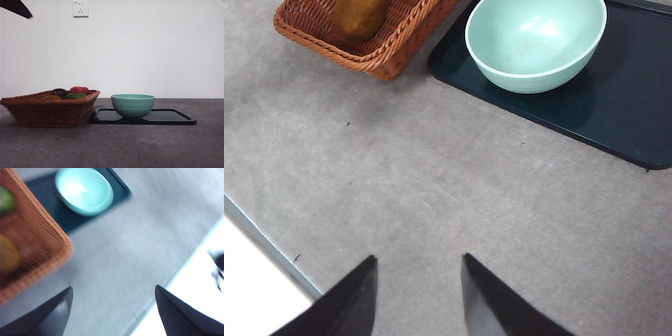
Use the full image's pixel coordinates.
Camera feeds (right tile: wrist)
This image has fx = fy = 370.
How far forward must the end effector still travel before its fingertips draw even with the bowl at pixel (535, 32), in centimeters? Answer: 31.4 centimeters
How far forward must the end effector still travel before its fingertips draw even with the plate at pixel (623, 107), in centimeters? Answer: 22.6 centimeters
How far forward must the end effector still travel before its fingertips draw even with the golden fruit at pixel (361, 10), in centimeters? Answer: 37.2 centimeters
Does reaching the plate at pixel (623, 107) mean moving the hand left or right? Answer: right
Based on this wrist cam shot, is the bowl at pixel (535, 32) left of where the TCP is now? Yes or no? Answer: no
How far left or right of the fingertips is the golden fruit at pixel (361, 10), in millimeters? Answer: left 67 millimeters
